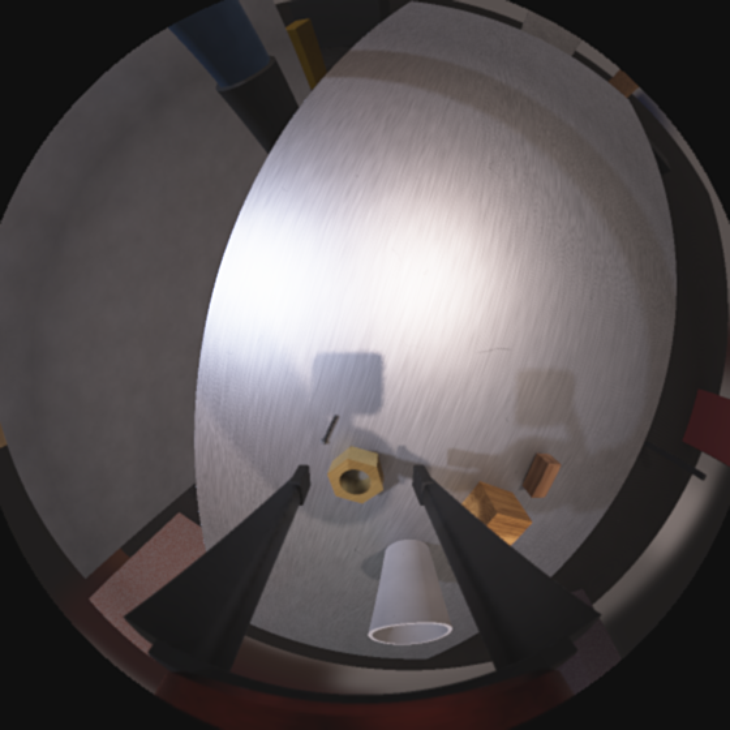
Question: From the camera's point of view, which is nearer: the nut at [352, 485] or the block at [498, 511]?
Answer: The block

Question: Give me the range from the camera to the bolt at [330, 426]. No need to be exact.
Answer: About 18 cm

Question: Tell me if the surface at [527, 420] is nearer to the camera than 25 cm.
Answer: Yes

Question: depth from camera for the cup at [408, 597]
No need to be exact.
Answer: About 12 cm

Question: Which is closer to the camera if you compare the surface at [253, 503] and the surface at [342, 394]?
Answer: The surface at [342, 394]

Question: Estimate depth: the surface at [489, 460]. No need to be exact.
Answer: About 18 cm

